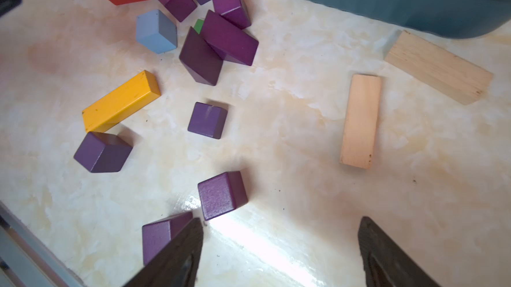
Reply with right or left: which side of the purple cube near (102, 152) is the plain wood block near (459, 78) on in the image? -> right
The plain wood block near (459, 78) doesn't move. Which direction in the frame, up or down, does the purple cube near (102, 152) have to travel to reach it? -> up
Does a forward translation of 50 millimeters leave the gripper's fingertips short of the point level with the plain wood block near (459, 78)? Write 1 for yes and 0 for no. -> 1
